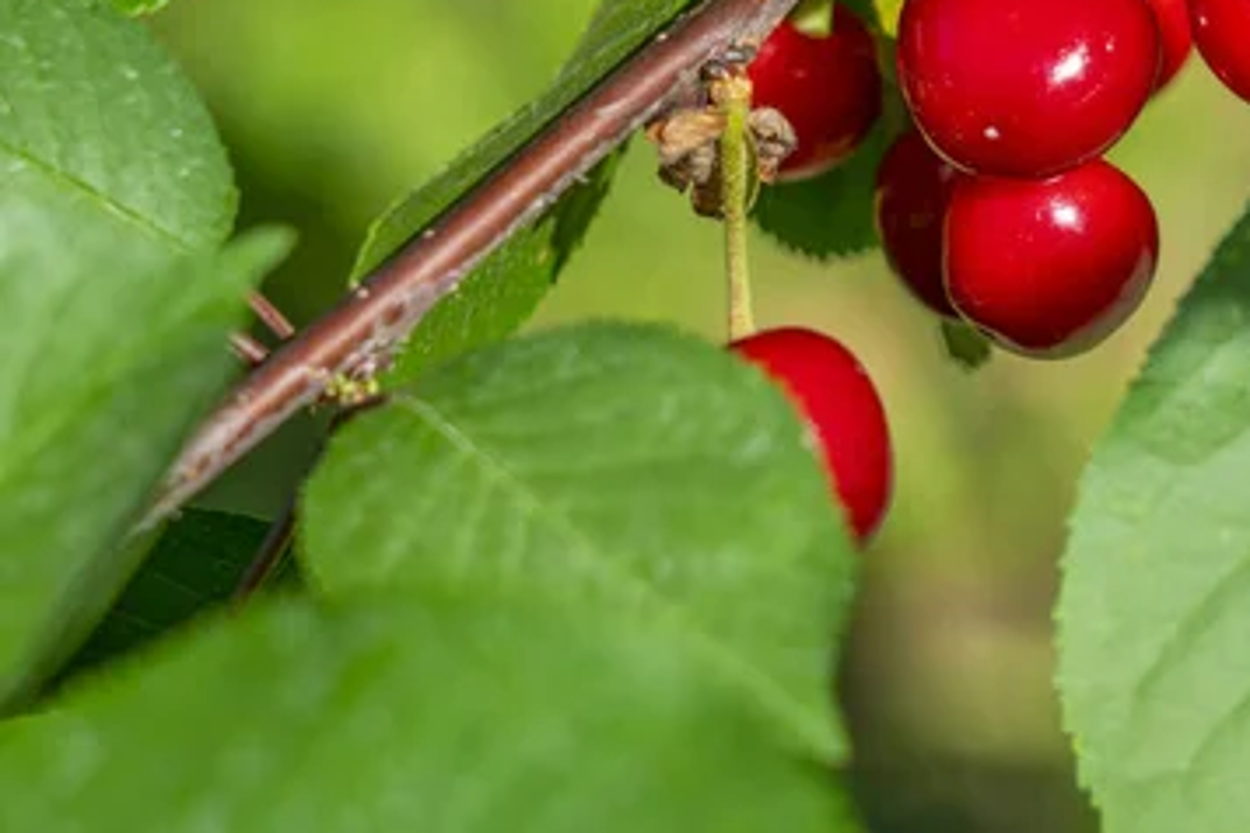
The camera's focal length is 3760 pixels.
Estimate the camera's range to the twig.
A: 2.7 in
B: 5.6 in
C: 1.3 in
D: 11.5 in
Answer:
D
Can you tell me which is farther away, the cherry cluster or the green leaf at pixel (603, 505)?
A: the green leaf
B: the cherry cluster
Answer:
B
